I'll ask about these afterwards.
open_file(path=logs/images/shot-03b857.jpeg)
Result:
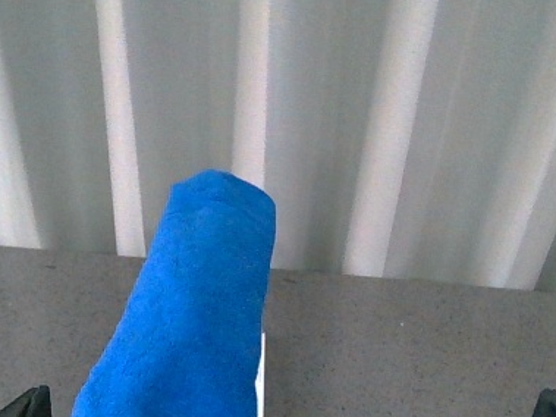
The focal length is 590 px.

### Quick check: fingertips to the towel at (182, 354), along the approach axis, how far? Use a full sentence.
In the pointing direction, the distance still to close between the jaws and the towel at (182, 354) is 17.9 centimeters.

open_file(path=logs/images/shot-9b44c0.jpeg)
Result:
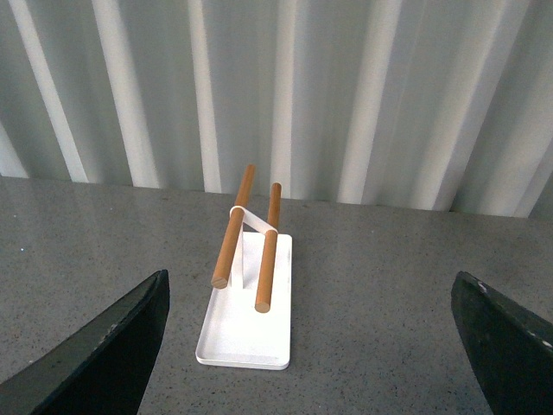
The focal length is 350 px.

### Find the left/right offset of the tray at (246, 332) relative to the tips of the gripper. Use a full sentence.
Centering the tool tip on the tray at (246, 332) calls for a sideways translation of 4.5 centimeters to the left.

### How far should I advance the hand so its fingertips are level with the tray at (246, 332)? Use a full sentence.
The approach depth from the fingertips to the tray at (246, 332) is about 21.7 centimeters.

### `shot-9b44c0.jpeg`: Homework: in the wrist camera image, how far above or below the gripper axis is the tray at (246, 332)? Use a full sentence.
In the eye-in-hand camera, the up/down gap between the gripper's aim and the tray at (246, 332) is 27.1 centimeters down.

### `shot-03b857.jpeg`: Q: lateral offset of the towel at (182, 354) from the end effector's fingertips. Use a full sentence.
The left/right displacement of the towel at (182, 354) relative to the tool tip is 3.6 centimeters to the left.

